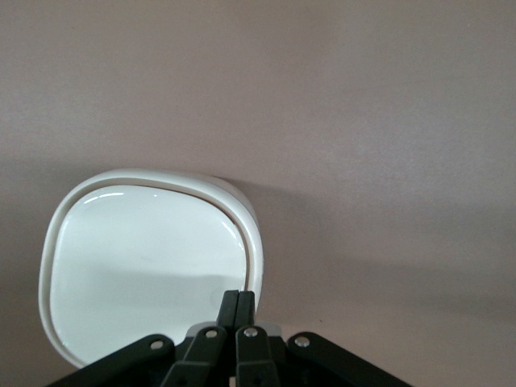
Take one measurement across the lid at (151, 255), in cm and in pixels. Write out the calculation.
True size: about 13.1 cm
Edges: (40, 282), (258, 230)
Size in the image = sqrt((258 - 40)^2 + (282 - 230)^2) = 224 px
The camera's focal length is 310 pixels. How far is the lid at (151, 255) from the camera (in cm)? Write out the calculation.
Distance = focal length * true size / size in the image = 310 * 13.1 / 224 = 18.1 cm
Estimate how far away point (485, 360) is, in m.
0.319
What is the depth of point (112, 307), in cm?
18.3
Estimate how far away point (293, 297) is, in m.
0.313
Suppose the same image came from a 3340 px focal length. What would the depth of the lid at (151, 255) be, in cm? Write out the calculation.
Distance = focal length * true size / size in the image = 3340 * 13.1 / 224 = 195.3 cm
